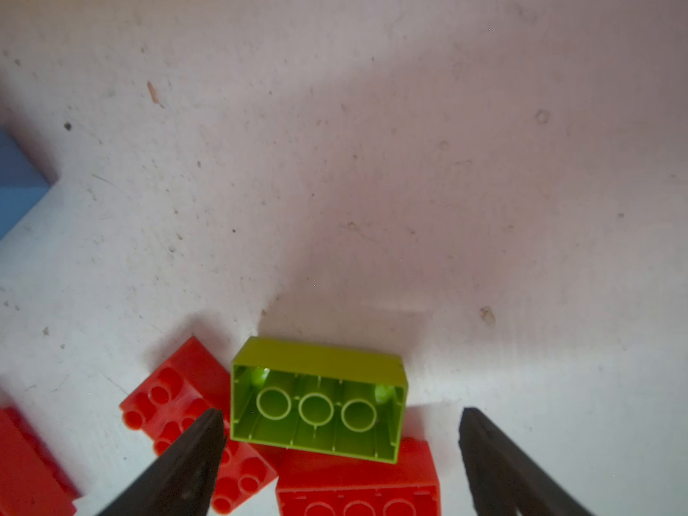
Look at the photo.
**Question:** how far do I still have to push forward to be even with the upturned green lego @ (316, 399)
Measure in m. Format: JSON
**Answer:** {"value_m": 0.017}

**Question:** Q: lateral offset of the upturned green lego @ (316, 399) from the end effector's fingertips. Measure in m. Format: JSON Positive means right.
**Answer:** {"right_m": -0.007}

